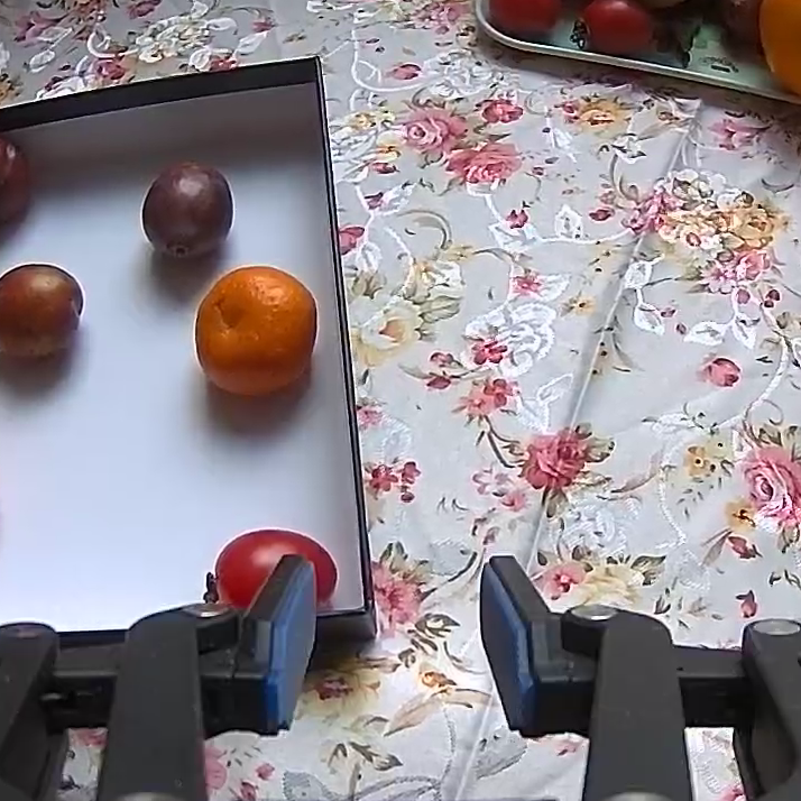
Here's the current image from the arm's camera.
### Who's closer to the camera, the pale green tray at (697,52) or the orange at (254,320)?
orange

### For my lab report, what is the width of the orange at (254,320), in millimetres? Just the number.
40

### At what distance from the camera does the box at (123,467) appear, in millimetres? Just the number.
273

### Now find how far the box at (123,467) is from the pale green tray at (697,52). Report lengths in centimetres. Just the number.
31.7

